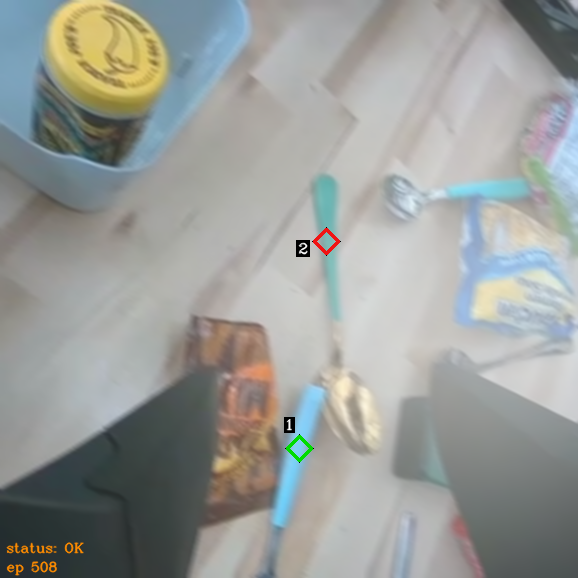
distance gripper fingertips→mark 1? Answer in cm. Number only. 23
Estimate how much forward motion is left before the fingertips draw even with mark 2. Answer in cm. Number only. 27
